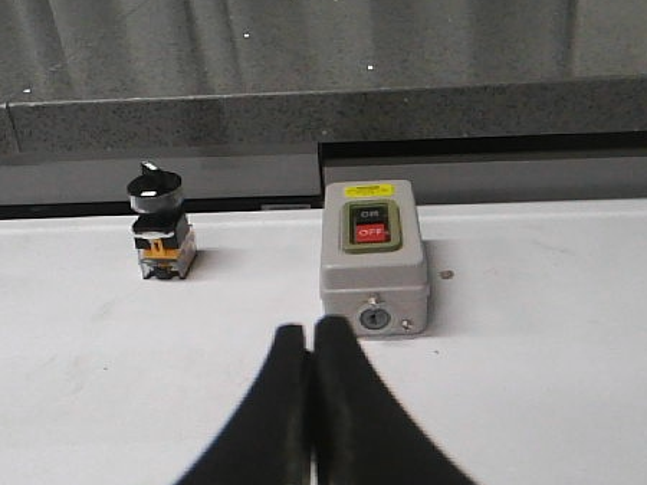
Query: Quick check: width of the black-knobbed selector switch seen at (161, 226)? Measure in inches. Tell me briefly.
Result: 1.4 inches
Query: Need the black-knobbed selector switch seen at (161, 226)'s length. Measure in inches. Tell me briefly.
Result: Approximately 3.0 inches.
